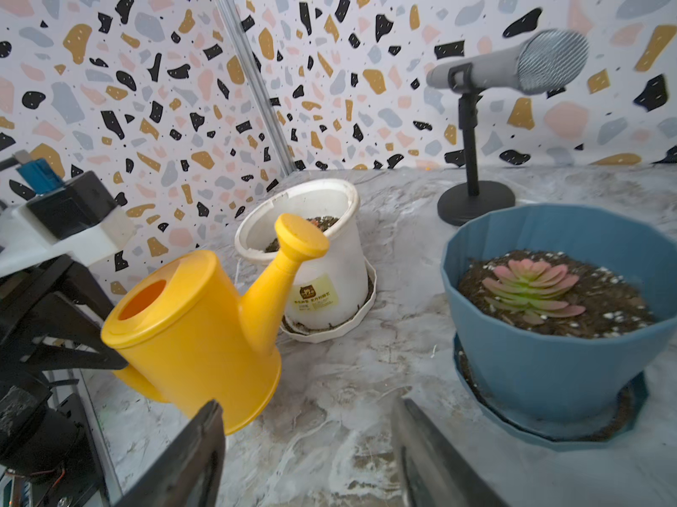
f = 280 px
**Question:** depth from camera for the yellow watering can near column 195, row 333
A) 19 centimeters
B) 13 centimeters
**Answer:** A

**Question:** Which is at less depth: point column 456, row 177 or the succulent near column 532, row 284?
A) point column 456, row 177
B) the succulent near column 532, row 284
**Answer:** B

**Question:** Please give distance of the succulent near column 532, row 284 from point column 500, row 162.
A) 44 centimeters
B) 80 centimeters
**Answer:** A

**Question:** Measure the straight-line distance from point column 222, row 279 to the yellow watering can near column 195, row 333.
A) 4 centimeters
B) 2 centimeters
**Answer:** A

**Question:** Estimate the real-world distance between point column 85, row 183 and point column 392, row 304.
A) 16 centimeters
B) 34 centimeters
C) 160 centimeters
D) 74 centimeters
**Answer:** B

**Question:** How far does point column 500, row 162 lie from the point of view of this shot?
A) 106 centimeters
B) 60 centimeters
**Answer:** B

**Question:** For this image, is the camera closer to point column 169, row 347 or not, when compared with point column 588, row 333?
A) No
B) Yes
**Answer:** B

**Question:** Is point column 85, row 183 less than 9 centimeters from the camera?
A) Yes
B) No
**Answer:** B

